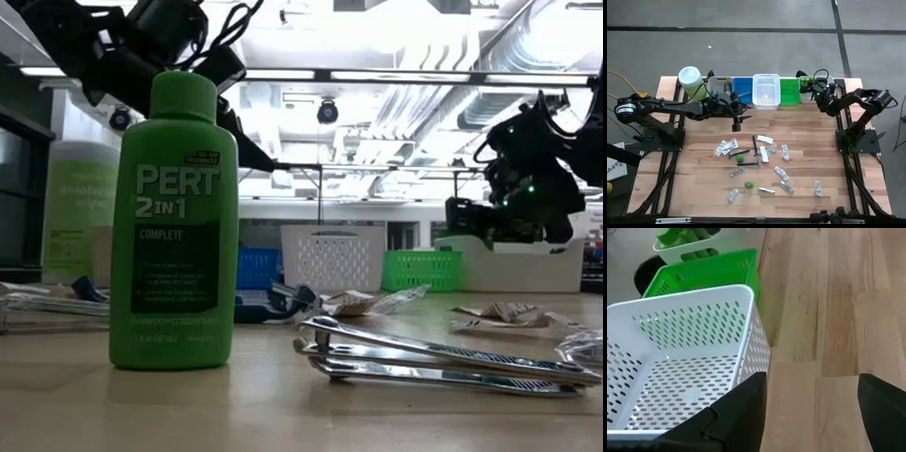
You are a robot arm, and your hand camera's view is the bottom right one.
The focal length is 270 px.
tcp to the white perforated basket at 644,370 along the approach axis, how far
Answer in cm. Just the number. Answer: 21.3
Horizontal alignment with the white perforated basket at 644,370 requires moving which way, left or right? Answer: left
